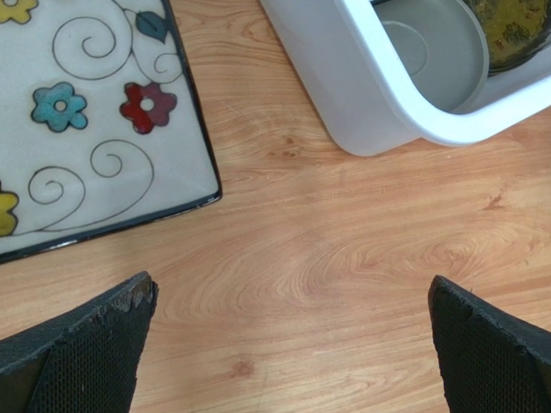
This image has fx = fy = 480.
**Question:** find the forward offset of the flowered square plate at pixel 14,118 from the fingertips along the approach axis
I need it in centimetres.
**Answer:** 17.6 centimetres.

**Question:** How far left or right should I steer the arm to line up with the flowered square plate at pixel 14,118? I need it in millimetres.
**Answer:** 186 millimetres to the left.

